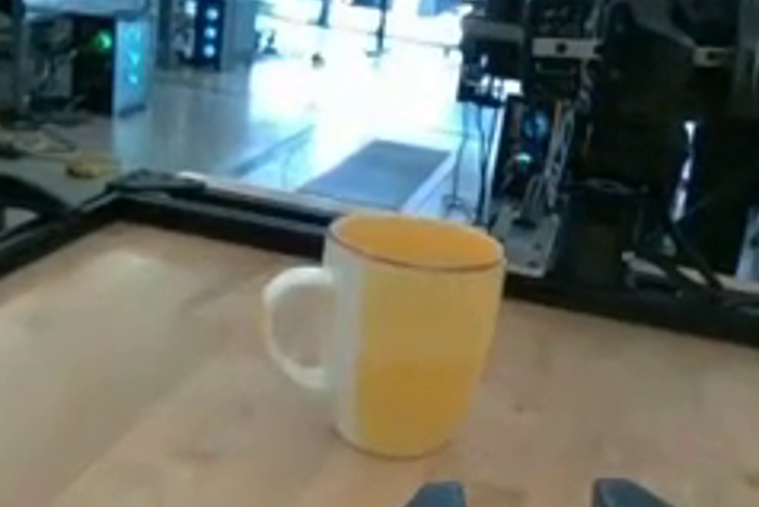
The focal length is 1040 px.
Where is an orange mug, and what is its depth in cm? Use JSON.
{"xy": [406, 279], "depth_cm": 46.0}
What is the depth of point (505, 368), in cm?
63.1
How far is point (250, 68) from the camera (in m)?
5.391
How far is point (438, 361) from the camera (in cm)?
48.3
